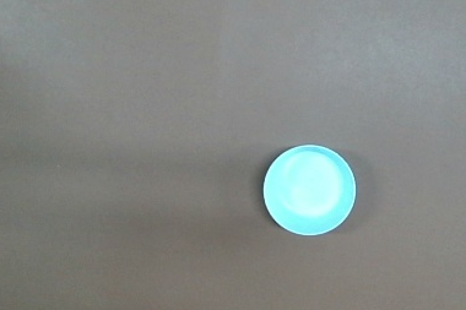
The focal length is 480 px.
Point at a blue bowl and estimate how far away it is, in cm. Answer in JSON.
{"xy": [309, 190], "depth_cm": 65.1}
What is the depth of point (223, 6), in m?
0.630
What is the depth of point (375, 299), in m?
0.683
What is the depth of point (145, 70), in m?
0.642
